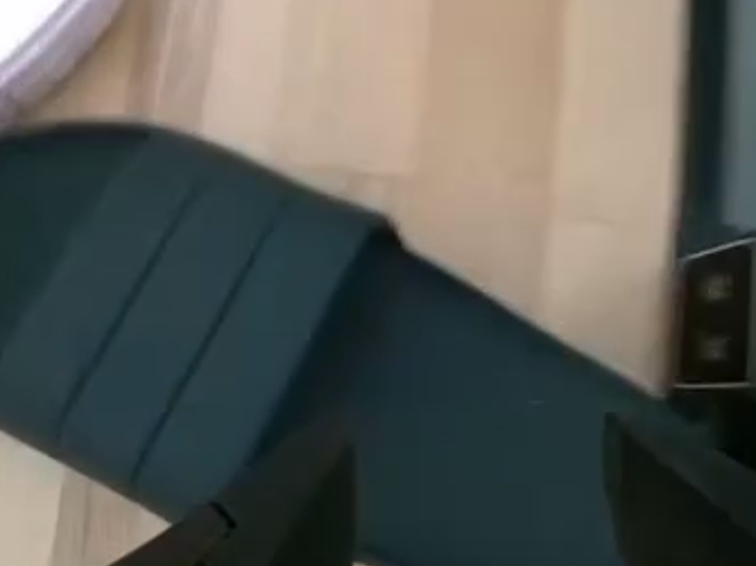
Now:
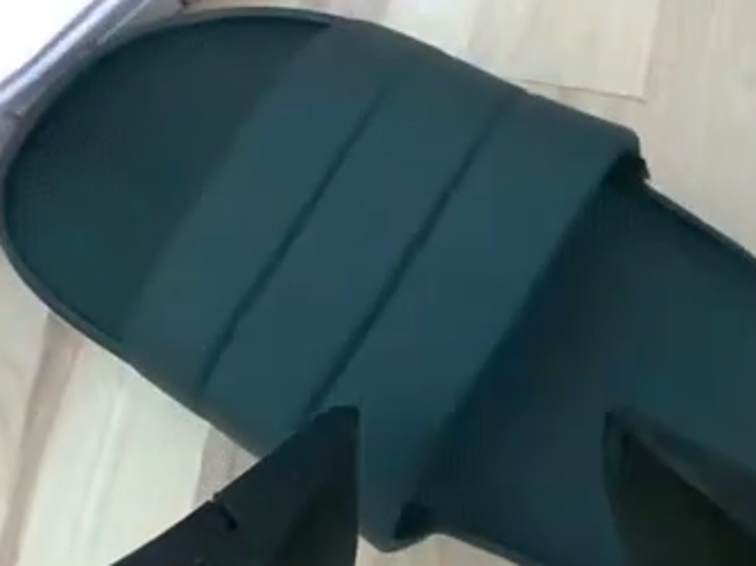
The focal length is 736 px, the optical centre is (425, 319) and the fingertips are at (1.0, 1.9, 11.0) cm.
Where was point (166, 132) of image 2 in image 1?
[10, 227]
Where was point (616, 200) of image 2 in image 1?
[380, 259]
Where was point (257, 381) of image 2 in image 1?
[108, 424]
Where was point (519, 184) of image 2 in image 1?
[304, 256]
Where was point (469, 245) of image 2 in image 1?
[268, 307]
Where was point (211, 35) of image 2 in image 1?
[47, 146]
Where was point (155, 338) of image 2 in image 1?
[14, 397]
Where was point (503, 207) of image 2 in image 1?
[293, 275]
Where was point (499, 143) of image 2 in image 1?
[285, 228]
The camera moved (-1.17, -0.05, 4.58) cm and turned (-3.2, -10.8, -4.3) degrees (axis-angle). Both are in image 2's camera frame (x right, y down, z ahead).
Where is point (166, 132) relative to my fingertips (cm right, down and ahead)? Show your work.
In image 1: (10, 227)
Lens distortion: small
Without the rotation = (10, 227) rotated by (3.2, 10.8, 4.3) degrees = (183, 170)
Shift in y = 170 - 132 = 38 px
Pixels from centre = 170 - 319 = -149 px
Depth = (focal length · move down - pixels from centre · move ahead) / shift = (736 · (-0.05) - (-149) · 4.58) / 38 = (-36.8 - (-682.42)) / 38 = 645.62 / 38 = 17.0 cm
Right of the camera = (x - centre x) · depth / focal length = (166 - 425) · 17.0 / 736 = -6.0 cm
Down from the camera = (y - centre y) · depth / focal length = (132 - 319) · 17.0 / 736 = -4.3 cm
From the fingertips = (right, down, depth) - fingertips = (-6.0, -4.3, 17.0) - (1.0, 1.9, 11.0) = (-7.0, -6.2, 6.0) cm
Between the fingers? no
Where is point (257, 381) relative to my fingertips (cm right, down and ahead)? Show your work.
In image 1: (108, 424)
Lens distortion: small, but the point shifts too little to triangulate reliably
Depth ≈ 14.6 cm
Right of the camera = (x - centre x) · depth / focal length = (257 - 425) · 14.6 / 736 = -3.3 cm
Down from the camera = (y - centre y) · depth / focal length = (381 - 319) · 14.6 / 736 = 1.2 cm
From the fingertips = (right, down, depth) - fingertips = (-3.3, 1.2, 14.6) - (1.0, 1.9, 11.0) = (-4.3, -0.7, 3.6) cm
Between the fingers? no
